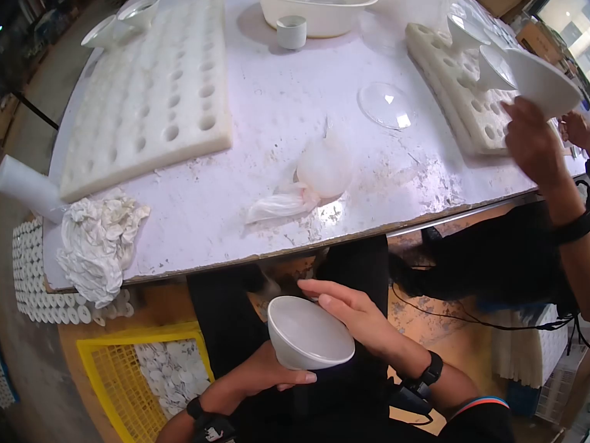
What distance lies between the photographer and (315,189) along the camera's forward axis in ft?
1.020

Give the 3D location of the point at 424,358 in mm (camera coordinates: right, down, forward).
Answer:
(164, 175, 233)

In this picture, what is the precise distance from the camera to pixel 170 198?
12.96 inches

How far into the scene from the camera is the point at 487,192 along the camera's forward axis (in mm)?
361

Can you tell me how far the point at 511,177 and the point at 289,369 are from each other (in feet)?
1.961

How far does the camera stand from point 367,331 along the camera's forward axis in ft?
0.782

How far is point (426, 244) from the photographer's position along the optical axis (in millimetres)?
1104

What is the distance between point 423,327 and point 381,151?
1.081 metres

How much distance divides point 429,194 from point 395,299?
85.0 centimetres

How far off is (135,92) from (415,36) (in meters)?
0.608

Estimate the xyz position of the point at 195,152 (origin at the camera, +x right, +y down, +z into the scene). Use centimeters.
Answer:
(-14.7, -10.1, 31.9)

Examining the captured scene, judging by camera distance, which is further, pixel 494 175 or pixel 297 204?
pixel 494 175

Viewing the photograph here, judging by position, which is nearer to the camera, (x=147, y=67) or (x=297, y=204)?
(x=297, y=204)

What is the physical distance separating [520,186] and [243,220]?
2.030ft

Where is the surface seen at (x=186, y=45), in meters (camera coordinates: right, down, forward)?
(-0.231, -0.368, 0.357)

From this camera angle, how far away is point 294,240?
0.324 m

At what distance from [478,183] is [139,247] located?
61.7 cm

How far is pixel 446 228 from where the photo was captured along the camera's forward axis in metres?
1.140

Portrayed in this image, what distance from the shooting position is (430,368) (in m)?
0.225

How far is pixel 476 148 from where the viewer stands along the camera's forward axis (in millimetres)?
331
